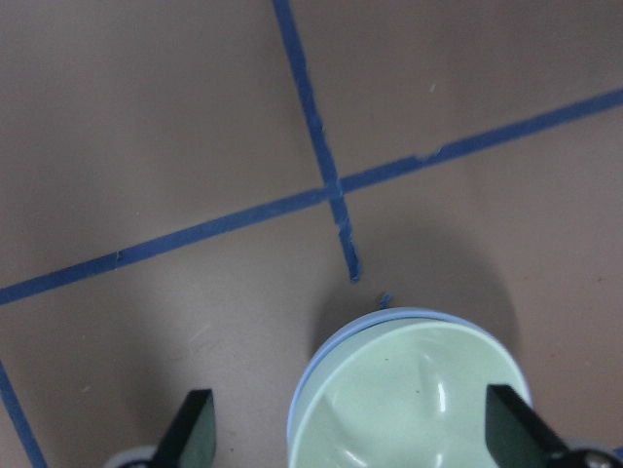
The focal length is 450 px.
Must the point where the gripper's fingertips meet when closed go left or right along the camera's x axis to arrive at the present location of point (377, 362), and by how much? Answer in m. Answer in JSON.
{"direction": "right", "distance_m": 0.027}

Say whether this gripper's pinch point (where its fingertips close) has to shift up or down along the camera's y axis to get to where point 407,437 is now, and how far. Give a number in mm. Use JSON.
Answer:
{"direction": "down", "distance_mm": 72}

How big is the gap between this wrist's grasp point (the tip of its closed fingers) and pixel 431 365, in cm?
13.7

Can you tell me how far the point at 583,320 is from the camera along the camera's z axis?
298 mm

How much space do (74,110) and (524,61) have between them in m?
0.27

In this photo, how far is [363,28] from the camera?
26.5 centimetres

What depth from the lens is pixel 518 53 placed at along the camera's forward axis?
27.1 centimetres

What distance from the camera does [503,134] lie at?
278 mm

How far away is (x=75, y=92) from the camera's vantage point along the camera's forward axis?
264mm

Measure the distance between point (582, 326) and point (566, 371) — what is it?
0.03 m

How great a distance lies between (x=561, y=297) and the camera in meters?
0.29

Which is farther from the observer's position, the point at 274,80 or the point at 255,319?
the point at 255,319

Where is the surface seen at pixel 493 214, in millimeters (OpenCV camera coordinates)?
(113, -12, 285)

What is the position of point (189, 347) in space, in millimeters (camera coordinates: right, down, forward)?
(-80, 73, 290)

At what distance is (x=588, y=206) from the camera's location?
28.7 centimetres

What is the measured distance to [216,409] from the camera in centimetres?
29.7

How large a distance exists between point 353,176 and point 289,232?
0.172 feet

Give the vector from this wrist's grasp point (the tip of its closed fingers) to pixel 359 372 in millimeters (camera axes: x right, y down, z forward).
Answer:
(17, 28, 119)

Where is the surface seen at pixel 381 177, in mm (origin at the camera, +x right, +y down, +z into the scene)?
(42, -35, 279)

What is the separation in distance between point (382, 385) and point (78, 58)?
0.27 metres

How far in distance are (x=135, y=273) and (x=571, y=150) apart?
0.924 feet

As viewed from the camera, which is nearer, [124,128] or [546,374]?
[124,128]

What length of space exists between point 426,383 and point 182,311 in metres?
0.16

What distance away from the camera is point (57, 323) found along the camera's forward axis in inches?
11.18
